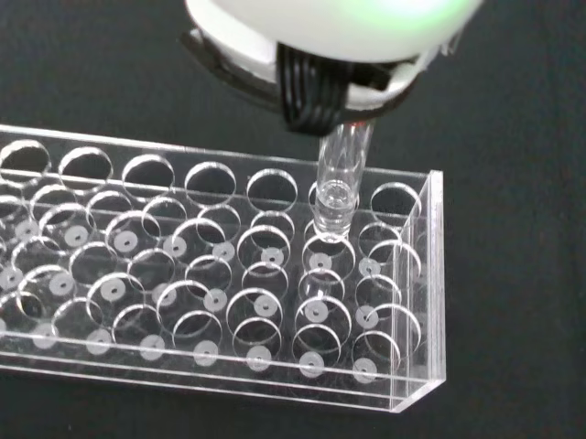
Seen from the camera, which is farther off, the spot at (346, 136) or the spot at (483, 409)?
The spot at (483, 409).
How far from the camera would you say the spot at (320, 407) is (cm)? Round it.
Roughly 25 cm.
I want to know how far the spot at (127, 385) is from the camera. Measure in cm. Round it.
Roughly 25 cm.
Does the spot at (22, 126) sit beyond the 20 cm mark from the camera? Yes or no?
Yes.
Find the depth of the spot at (371, 144). Measure in cm. Round it.
Roughly 31 cm.
Depth to the spot at (406, 411), please. Measure in cm. Round it.
Roughly 25 cm.
Compute the norm of the vector from the spot at (320, 407) to the spot at (371, 144). Measure in cm. Round it.
Roughly 14 cm.
